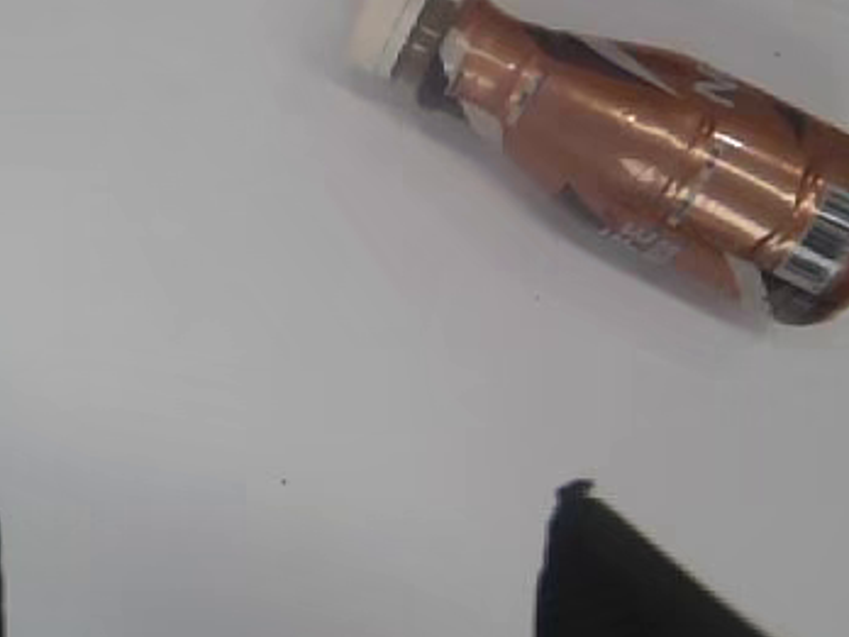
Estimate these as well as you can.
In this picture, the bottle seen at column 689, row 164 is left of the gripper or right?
right

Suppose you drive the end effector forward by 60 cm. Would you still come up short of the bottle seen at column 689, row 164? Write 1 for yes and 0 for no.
0

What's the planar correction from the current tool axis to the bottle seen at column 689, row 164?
12.0 cm right, then 2.1 cm down

